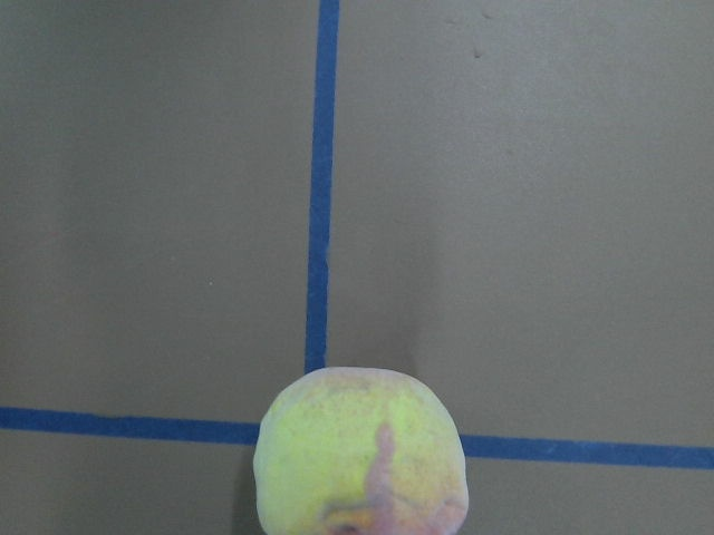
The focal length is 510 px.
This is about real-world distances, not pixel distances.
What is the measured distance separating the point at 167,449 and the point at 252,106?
0.554 ft

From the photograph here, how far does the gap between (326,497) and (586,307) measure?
0.15m

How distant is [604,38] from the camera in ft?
0.83

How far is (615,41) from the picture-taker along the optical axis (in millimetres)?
254

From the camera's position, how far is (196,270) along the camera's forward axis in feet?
0.81

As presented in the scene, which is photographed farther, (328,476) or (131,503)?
(131,503)

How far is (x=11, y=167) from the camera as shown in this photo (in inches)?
9.92

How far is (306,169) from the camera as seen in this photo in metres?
0.25

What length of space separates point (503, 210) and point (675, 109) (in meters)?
0.10

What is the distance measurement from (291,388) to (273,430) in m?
0.02

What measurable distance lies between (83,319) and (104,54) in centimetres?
13.2

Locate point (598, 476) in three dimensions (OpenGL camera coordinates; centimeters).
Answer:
(11.1, -9.7, -23.6)

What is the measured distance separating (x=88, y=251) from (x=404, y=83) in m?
0.17

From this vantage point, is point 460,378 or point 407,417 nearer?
point 407,417

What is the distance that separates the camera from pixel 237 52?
0.26 metres

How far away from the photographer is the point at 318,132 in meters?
0.25

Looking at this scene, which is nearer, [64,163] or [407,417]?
[407,417]

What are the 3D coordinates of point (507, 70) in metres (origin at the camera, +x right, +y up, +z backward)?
(0.074, 0.096, -0.253)

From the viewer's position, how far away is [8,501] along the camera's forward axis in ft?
0.78

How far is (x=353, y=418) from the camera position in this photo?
17.6 centimetres

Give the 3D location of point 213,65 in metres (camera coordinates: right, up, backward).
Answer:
(-0.071, 0.100, -0.256)
